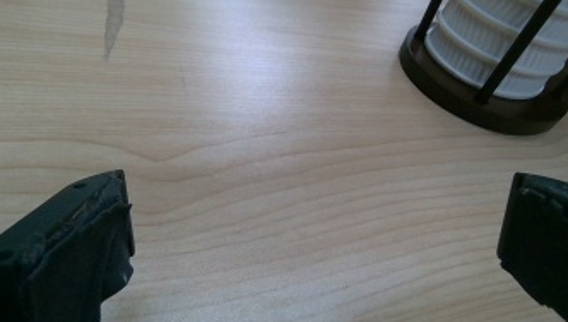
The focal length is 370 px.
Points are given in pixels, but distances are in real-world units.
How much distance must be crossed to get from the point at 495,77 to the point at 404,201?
9.6 centimetres

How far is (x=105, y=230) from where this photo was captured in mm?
72

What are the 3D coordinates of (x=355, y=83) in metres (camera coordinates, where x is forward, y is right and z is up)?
(0.215, 0.040, 0.044)

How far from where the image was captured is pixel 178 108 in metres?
0.166

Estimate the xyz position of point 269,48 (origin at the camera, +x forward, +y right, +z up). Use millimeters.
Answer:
(219, -9, 65)

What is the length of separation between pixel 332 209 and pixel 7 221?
0.111 metres

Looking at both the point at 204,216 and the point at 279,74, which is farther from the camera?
the point at 279,74

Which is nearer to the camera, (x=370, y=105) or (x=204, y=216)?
(x=204, y=216)

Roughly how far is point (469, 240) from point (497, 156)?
67 millimetres

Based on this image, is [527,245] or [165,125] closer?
[527,245]

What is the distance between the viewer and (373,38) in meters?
0.260

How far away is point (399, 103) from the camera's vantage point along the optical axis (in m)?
0.211

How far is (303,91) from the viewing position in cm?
19.7

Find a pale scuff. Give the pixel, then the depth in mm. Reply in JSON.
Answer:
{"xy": [113, 11], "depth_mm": 209}

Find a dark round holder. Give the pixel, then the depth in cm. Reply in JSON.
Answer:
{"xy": [471, 101], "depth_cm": 20.9}

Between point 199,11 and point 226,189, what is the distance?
139 millimetres

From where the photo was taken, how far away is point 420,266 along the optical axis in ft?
0.451

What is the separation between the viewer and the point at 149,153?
145mm

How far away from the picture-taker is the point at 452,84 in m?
0.217
